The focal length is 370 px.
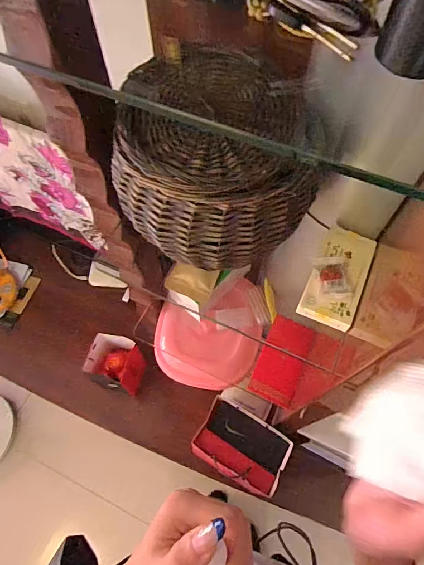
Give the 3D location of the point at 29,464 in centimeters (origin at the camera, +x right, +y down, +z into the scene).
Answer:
(-67.7, 67.5, 135.3)

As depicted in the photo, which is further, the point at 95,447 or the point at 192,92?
the point at 95,447

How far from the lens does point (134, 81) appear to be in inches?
16.81

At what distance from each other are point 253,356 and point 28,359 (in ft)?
2.504

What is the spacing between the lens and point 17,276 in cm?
119.0

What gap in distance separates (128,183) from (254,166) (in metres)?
0.145

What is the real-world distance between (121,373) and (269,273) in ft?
1.567

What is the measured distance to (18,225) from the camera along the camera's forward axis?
1171mm

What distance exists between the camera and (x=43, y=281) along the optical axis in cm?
123.7

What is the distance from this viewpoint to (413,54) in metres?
0.228

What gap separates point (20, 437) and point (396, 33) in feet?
5.090

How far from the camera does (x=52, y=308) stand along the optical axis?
4.004 ft

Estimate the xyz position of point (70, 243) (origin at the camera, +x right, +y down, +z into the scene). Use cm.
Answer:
(-48.8, -13.3, 125.5)

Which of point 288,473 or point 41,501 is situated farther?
point 41,501

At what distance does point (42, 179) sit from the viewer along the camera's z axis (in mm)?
875

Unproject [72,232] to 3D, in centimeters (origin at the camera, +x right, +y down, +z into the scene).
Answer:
(-40.0, -14.5, 104.6)

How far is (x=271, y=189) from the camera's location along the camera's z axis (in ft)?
1.294

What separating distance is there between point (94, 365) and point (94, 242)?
340 millimetres

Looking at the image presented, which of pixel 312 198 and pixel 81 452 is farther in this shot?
pixel 81 452

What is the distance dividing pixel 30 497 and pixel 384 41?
1.678 meters

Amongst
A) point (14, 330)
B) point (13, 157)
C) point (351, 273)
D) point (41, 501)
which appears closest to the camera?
point (351, 273)

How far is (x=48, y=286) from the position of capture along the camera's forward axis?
4.074 feet

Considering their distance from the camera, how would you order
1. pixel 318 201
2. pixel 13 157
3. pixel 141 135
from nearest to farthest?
1. pixel 141 135
2. pixel 318 201
3. pixel 13 157
